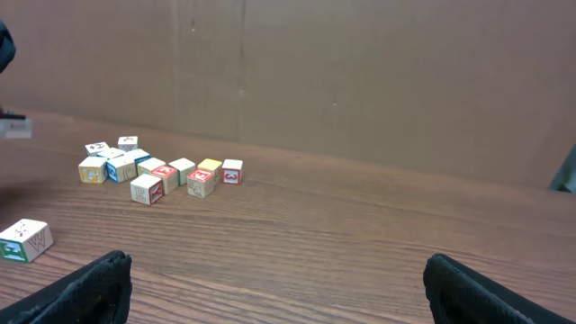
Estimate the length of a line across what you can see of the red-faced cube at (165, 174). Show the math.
True span ≈ 3.7 cm
Opposite edges: (160, 167), (175, 187)
Span in the image = √((175 - 160)² + (187 - 167)²) = 25 px
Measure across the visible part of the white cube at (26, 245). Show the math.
True span ≈ 4.6 cm
Opposite edges: (26, 219), (26, 262)
Span in the image = 262 - 219 = 43 px
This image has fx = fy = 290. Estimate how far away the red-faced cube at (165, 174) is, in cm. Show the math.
Distance from the camera = focal length · true span / span in the image = 290 · 3.7 / 25 = 42.9 cm
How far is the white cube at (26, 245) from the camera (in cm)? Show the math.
Distance from the camera = focal length · true span / span in the image = 290 · 4.6 / 43 = 31.0 cm
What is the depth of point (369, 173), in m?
0.58
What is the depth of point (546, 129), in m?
0.55
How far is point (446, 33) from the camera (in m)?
0.51
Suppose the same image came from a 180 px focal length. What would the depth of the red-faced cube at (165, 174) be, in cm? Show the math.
Distance from the camera = focal length · true span / span in the image = 180 · 3.7 / 25 = 26.6 cm
